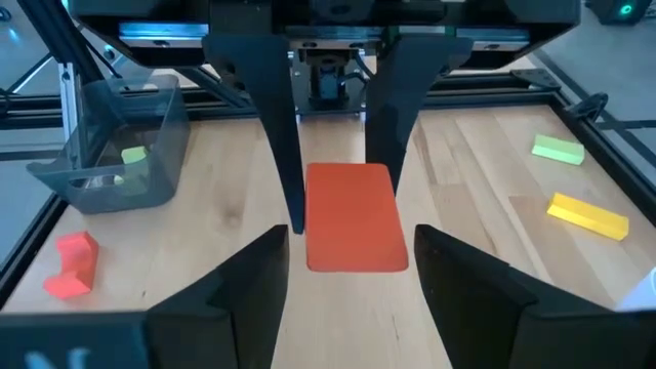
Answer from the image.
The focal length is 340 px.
left or right from the gripper to the yellow block seen at (590,216)	right
forward gap from the jaw tips along the gripper's axis to the red block seen at (72,283) (cm)	17.6
EE-frame vertical error the red block seen at (72,283) (cm; use signs: + is down)	15.1
the yellow block seen at (590,216) along-axis offset from the jaw tips (cm)	24.2
the red block seen at (72,283) lateral side relative to the gripper	left
